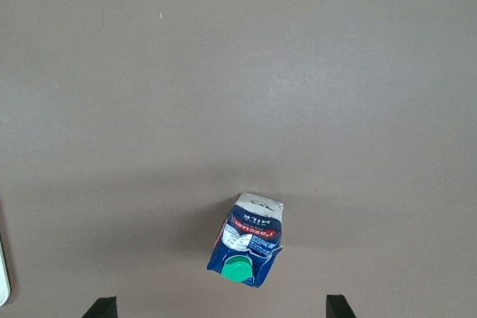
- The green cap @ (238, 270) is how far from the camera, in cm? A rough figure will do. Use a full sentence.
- The depth of the green cap @ (238, 270) is 40 cm.
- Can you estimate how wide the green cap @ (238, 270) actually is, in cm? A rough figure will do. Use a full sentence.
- The breadth of the green cap @ (238, 270) is about 3 cm.
